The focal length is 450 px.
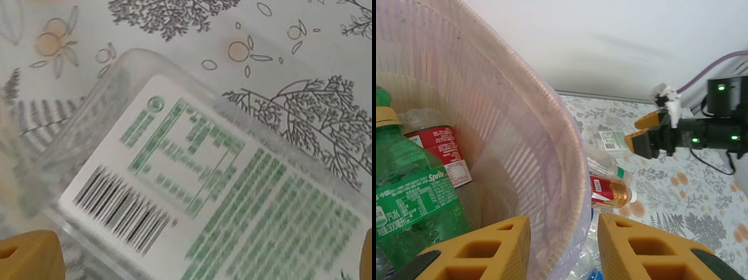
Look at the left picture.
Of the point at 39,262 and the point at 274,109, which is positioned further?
the point at 274,109

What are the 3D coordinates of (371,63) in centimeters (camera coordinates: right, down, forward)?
(7.9, -3.2, 18.6)

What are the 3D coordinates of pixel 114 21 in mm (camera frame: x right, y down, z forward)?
(-31, -52, 193)

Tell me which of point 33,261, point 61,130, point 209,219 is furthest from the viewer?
point 61,130

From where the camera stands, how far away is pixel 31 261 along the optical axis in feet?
0.273

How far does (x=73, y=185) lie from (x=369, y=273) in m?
0.088

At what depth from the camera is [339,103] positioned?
18.4cm

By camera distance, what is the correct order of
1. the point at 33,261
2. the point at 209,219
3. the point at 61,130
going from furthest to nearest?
the point at 61,130, the point at 209,219, the point at 33,261

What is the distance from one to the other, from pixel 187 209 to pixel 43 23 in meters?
0.109

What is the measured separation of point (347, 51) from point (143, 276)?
122 millimetres

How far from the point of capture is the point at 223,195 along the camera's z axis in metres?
0.141

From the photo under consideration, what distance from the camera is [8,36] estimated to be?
19.5cm

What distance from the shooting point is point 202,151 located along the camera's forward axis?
14.3 cm

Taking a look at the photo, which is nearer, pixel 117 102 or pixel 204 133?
pixel 204 133

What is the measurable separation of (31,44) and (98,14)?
0.103ft

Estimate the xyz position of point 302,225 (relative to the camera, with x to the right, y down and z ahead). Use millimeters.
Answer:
(35, 26, 138)

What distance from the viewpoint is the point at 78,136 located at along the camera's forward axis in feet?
0.529

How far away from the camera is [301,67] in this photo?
0.614ft

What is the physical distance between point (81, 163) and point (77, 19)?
77mm

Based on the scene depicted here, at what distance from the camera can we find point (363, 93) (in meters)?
0.184

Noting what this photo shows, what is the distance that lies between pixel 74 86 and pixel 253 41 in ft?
0.256

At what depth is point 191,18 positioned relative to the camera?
0.630ft

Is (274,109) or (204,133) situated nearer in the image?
(204,133)
